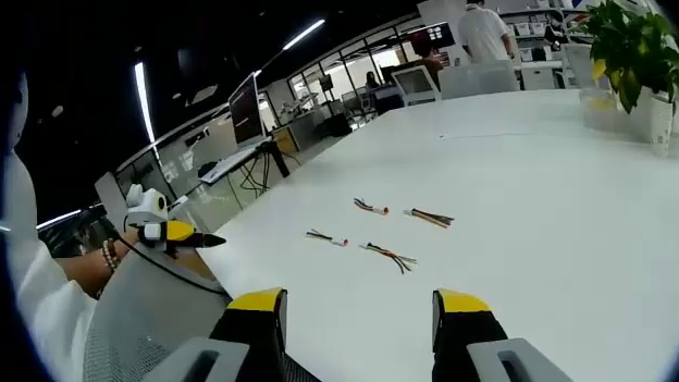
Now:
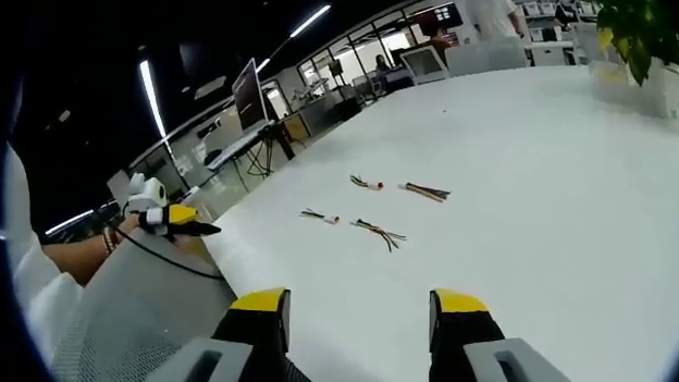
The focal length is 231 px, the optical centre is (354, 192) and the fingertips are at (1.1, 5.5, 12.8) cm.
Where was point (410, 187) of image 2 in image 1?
[415, 212]
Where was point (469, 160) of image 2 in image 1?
[468, 187]
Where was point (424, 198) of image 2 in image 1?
[430, 224]
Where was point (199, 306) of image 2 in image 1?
[203, 319]
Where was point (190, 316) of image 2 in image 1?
[194, 328]
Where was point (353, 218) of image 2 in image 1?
[362, 241]
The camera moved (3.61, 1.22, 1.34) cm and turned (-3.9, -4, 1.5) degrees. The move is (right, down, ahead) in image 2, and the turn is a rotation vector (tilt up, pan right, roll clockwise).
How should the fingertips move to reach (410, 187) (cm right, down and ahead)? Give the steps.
Same point in image 1: (415, 212)
Lens distortion: small
Corrected for the turn = (415, 212) rotated by (3.9, 4, -1.5) degrees = (433, 195)
Shift in x = 433 - 410 = 23 px
Pixels from centre = 433 - 354 = 79 px
Depth = (focal length × move right - pixels from centre × move ahead) / shift = (231 × 3.61 - 79 × 1.34) / 23 = (833.91 - 105.86) / 23 = 728.05 / 23 = 31.7 cm
Right of the camera = (x - centre x) × depth / focal length = (410 - 354) × 31.7 / 231 = 7.7 cm
Down from the camera = (y - centre y) × depth / focal length = (187 - 192) × 31.7 / 231 = -0.7 cm
Offset = (right, down, depth) - fingertips = (7.7, -0.7, 31.7) - (1.1, 5.5, 12.8) = (6.6, -6.2, 18.9) cm
Is that point where the fingertips would close? no
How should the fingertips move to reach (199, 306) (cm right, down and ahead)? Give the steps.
Same point in image 1: (203, 319)
Lens distortion: too large to triangulate
Depth ≈ 22.5 cm
Right of the camera ≈ -20.4 cm
Down from the camera ≈ 15.0 cm
Offset = (right, down, depth) - fingertips = (-20.4, 15.0, 22.5) - (1.1, 5.5, 12.8) = (-21.5, 9.5, 9.7) cm
Is that point where the fingertips would close? no
